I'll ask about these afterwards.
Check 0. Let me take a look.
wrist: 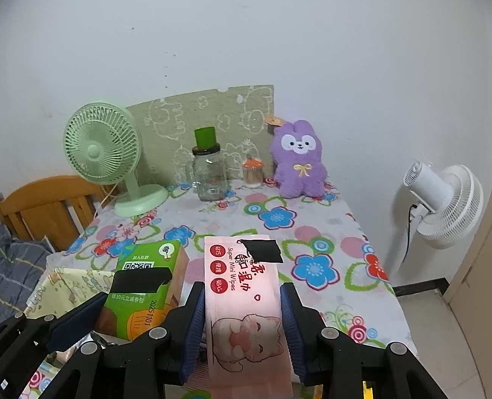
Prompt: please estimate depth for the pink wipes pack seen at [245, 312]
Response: 10.3 cm, roughly.

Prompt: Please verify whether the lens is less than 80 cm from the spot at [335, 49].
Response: yes

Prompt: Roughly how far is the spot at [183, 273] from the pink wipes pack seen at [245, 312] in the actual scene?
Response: Approximately 6.0 cm.

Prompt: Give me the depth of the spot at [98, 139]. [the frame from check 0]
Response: The spot at [98, 139] sits about 44.0 cm away.

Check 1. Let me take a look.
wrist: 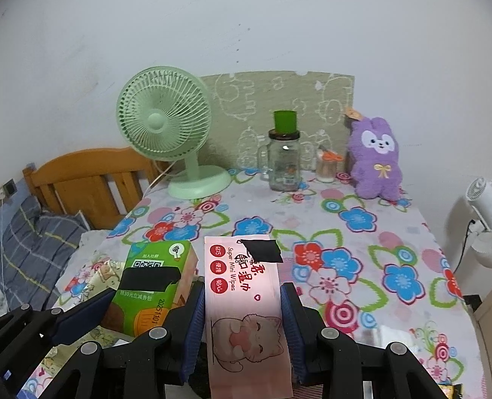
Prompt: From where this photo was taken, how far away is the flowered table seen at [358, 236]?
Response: About 39.5 cm.

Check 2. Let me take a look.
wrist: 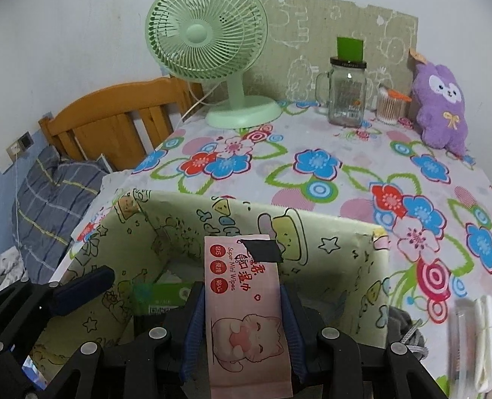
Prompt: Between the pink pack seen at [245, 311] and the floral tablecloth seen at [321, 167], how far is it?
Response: It's about 27.6 cm.

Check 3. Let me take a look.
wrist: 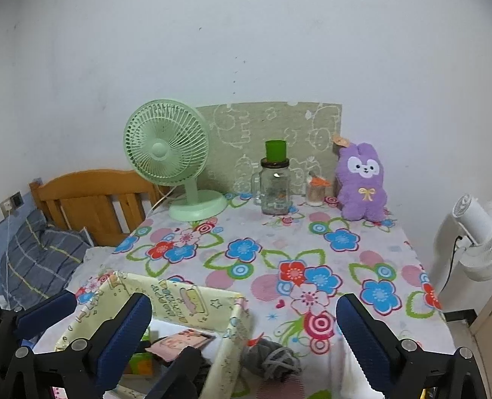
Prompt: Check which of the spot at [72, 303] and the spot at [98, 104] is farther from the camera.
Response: The farther one is the spot at [98, 104].

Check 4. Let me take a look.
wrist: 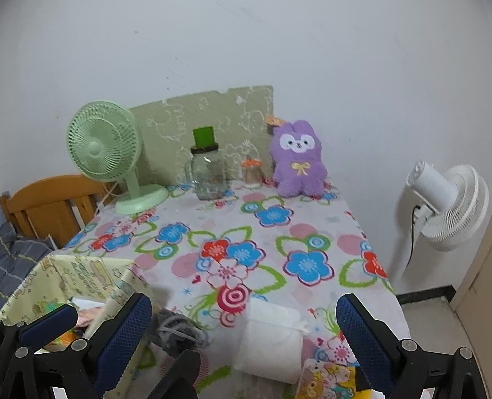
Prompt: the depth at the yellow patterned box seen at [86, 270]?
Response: 25.8 cm.

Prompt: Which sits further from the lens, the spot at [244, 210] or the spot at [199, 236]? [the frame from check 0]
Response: Probably the spot at [244, 210].

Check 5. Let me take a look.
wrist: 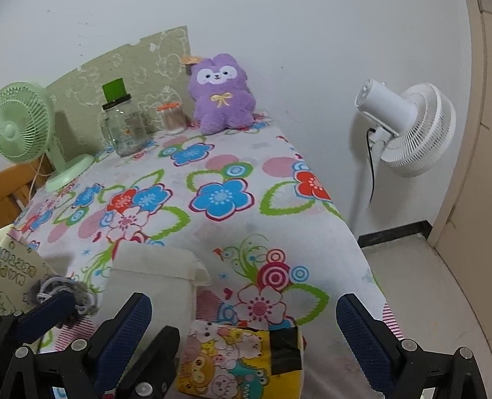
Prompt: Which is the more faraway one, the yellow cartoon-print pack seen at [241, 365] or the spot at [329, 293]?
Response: My answer is the spot at [329, 293].

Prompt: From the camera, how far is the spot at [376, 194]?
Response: Around 86.4 cm.

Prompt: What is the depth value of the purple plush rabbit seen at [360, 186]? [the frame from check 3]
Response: The camera is 53.9 cm from the purple plush rabbit seen at [360, 186].

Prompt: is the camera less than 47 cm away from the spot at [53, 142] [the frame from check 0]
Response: no

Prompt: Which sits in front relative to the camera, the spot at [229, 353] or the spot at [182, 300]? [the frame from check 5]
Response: The spot at [229, 353] is in front.

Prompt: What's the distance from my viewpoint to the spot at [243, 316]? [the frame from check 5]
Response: The spot at [243, 316] sits about 15.9 cm away.

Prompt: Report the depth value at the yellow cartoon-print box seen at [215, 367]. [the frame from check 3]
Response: It's 16.3 cm away.

